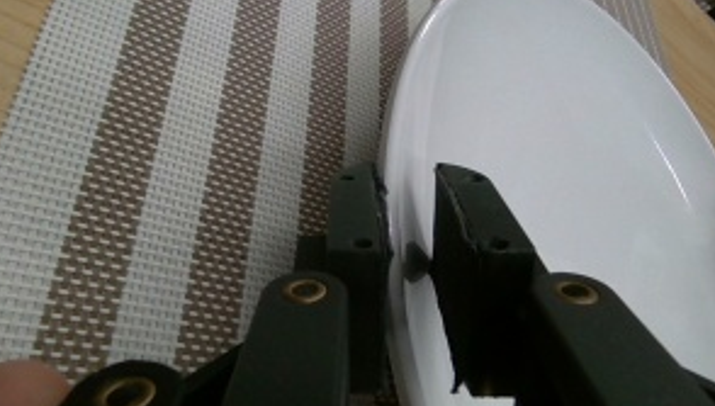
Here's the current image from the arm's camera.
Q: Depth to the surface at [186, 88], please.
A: About 11.4 centimetres.
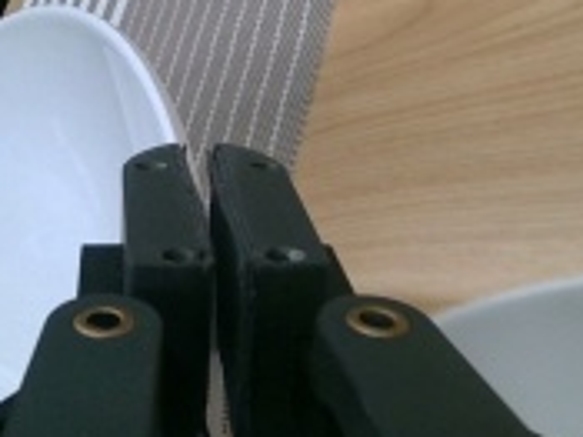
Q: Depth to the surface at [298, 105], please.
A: About 26.5 centimetres.
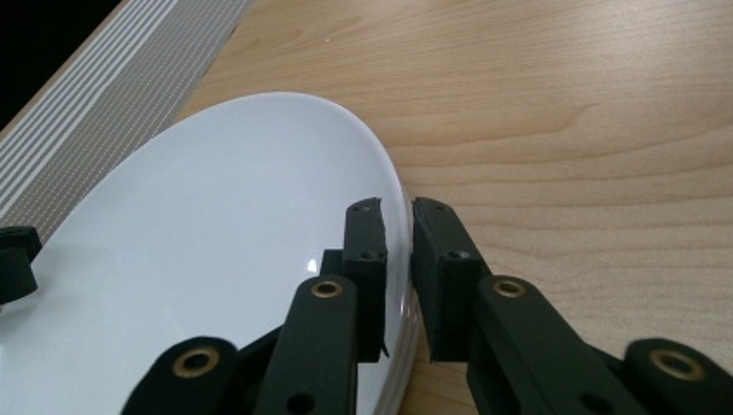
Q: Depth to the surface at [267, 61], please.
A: About 27.0 centimetres.
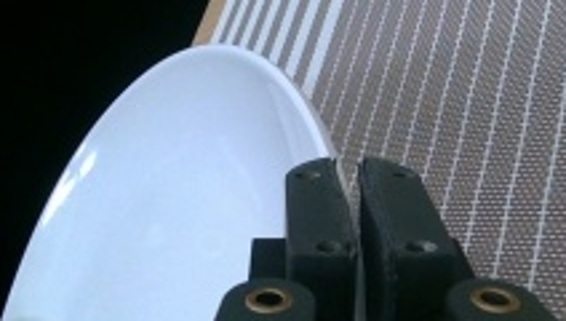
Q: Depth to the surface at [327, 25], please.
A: About 32.7 centimetres.
